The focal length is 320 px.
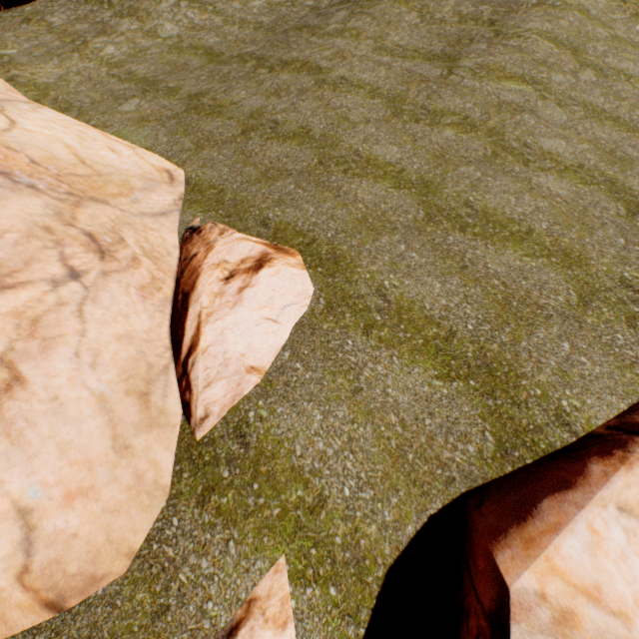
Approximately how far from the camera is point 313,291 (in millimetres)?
5461

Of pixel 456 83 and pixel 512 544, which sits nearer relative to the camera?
pixel 512 544

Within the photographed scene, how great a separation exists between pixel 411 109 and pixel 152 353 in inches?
369

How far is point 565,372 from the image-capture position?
15.2ft

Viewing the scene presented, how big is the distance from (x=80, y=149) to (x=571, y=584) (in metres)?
10.2

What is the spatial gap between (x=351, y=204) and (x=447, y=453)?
16.5ft

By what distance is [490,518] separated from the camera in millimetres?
3338

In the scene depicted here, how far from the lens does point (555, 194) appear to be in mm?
6934

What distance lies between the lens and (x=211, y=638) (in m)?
2.97

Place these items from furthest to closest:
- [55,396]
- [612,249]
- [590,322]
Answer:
[612,249]
[590,322]
[55,396]

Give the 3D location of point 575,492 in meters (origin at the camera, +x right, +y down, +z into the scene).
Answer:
(2.64, 1.79, 3.30)

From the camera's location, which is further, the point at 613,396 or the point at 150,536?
the point at 613,396

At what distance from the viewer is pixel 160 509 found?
11.9 feet

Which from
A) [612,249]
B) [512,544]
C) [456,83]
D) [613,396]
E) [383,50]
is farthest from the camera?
[383,50]

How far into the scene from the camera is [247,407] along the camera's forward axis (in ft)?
14.0

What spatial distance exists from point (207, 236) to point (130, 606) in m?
5.39

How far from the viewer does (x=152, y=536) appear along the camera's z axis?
137 inches

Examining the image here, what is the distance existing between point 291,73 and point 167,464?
1232 centimetres

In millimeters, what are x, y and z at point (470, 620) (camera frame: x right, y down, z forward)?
(1433, 2852, 3027)

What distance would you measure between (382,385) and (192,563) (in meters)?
2.98

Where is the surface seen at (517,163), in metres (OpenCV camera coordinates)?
(4.69, -3.70, 7.56)

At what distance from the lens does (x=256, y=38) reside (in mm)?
14289
